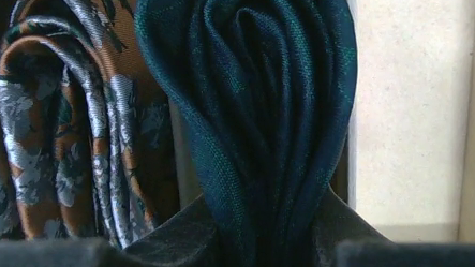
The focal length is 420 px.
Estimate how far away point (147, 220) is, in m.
0.119
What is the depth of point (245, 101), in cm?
8.8
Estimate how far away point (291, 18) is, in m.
0.088
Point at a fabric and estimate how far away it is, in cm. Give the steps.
Location: (246, 32)
Edge pixels: (186, 134), (356, 65)
Span in pixels = √((356 - 186)² + (134 - 65)²) = 183 px
Real span ≈ 3.8 cm
Distance from the camera = focal length × real span / span in pixels = 420 × 3.8 / 183 = 8.7 cm
